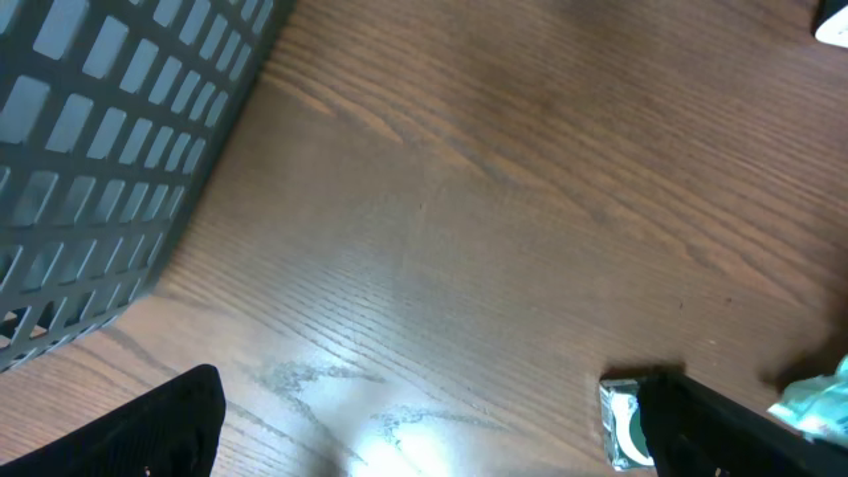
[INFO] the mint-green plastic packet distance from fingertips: 15 inches.
